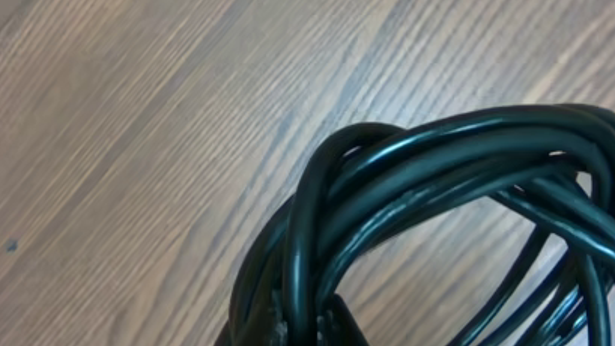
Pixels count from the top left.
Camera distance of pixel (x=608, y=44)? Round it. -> The depth is 31 centimeters.
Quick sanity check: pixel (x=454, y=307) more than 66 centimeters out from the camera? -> no
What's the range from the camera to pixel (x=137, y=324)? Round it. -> Around 36 centimeters.
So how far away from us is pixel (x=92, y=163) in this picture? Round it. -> Close to 38 centimeters.
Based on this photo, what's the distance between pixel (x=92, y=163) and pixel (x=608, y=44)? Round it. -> Close to 38 centimeters.
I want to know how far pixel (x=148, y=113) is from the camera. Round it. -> It's about 38 centimeters away.
